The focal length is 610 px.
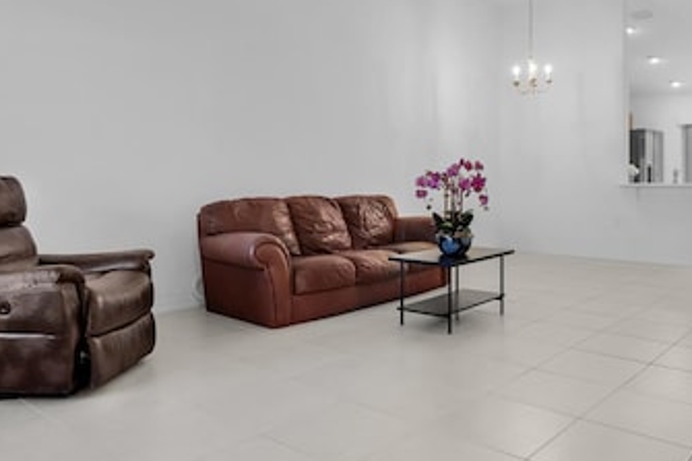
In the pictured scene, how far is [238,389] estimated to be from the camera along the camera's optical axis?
124 inches

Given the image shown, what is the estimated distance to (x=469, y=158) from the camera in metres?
7.50

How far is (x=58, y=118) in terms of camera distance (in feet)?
14.5

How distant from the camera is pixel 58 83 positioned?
4389 millimetres

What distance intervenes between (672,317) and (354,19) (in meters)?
3.97

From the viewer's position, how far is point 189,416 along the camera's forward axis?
2.84 metres

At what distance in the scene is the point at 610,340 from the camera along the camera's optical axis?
367cm

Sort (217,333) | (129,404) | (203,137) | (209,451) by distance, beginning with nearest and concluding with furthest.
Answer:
1. (209,451)
2. (129,404)
3. (217,333)
4. (203,137)

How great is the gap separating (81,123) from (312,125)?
6.55 feet

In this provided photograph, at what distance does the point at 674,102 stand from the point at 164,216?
37.5ft

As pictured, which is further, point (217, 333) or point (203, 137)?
point (203, 137)

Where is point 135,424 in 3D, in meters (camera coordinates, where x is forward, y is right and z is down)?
(2.79, -0.87, 0.80)

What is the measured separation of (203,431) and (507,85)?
21.0 ft

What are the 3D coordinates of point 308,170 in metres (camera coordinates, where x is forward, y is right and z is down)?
(5.77, -0.32, -0.57)

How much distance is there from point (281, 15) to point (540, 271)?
11.8 feet

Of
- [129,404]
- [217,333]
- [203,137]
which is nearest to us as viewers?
[129,404]

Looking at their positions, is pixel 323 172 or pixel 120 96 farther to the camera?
pixel 323 172

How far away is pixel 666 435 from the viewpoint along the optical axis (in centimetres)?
233

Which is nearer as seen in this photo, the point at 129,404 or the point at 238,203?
the point at 129,404

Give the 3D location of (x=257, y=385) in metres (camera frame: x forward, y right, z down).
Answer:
(3.19, -0.42, 0.75)

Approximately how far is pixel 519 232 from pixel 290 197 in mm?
3649

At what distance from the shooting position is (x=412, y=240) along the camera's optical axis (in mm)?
5663

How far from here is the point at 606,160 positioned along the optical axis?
6.98 meters
